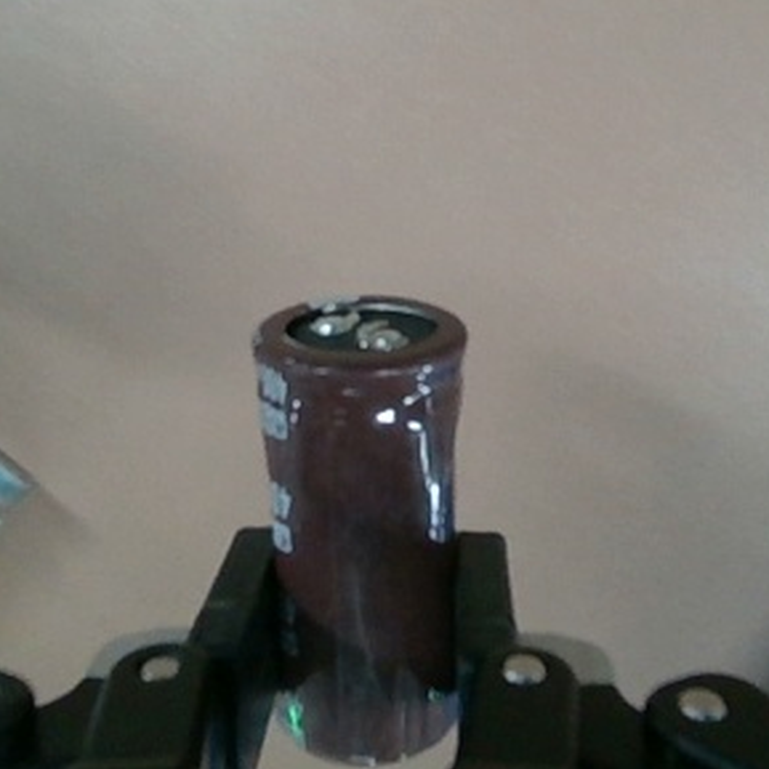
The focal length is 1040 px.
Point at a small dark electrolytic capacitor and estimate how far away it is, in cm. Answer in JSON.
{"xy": [355, 373], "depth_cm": 13.3}
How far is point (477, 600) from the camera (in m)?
0.138
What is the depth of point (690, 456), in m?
0.287
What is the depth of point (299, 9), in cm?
27.9
